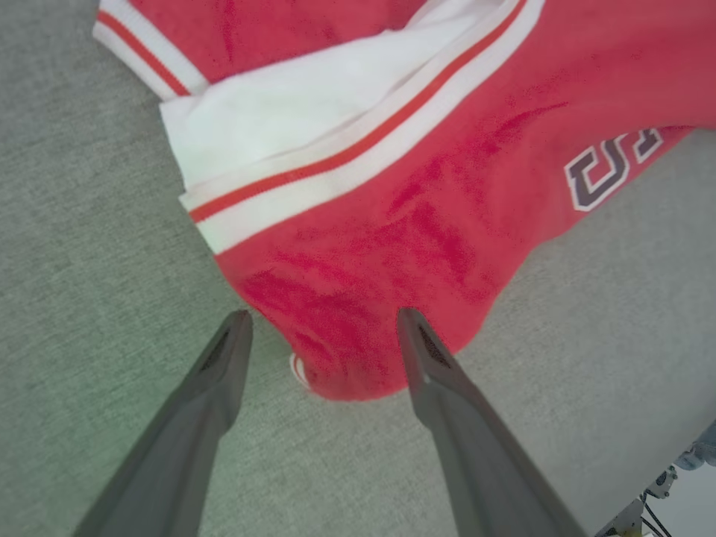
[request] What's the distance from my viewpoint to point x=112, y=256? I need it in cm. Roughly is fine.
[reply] Looks like 12 cm.
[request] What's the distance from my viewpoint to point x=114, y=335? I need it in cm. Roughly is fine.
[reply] Looks like 12 cm.
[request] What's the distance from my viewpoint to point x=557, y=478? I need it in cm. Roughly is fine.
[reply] Looks like 18 cm.
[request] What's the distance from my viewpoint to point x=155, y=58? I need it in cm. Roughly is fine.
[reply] Looks like 12 cm.
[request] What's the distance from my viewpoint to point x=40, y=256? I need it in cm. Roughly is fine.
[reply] Looks like 12 cm.
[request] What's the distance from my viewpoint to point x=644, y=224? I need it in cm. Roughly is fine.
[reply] Looks like 19 cm.
